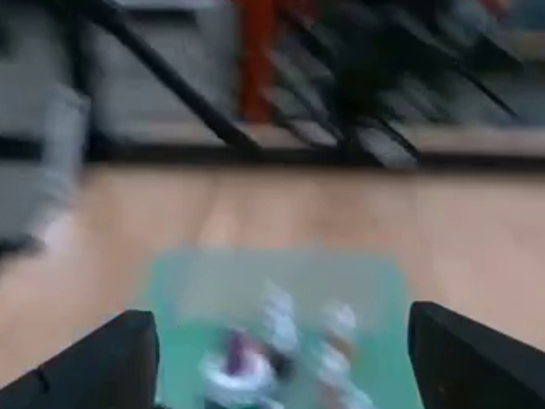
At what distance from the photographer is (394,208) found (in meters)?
0.623

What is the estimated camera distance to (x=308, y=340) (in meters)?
0.419

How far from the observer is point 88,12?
0.644 m

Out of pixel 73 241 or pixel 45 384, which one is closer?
pixel 45 384

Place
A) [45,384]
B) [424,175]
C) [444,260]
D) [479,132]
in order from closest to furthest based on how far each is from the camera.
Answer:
[45,384], [444,260], [424,175], [479,132]

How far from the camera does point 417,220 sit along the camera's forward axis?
1.972 feet

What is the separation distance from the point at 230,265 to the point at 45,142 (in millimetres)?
323

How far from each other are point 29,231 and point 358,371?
14.31 inches

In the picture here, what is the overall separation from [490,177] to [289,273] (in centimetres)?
38.4

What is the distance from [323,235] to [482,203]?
21.0 cm

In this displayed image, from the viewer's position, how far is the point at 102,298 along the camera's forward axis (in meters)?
0.452

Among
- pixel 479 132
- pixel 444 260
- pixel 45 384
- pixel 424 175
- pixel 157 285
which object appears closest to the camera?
pixel 45 384

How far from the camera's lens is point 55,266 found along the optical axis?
0.494 meters

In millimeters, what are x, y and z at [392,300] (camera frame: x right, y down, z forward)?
(101, 82, 462)

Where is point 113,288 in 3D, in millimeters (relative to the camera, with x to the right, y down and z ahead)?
(-141, 74, 465)

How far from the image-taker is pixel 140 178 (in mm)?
673

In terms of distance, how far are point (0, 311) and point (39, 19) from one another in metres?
0.382

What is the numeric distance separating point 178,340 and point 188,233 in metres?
0.155

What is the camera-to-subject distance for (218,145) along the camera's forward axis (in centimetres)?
73.4

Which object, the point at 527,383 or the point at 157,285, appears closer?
the point at 527,383

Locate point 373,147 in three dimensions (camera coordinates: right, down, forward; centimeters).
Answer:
(13.0, -7.4, 71.9)

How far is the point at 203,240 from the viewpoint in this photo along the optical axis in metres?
0.548

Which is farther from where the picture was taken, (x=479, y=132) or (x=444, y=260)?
(x=479, y=132)
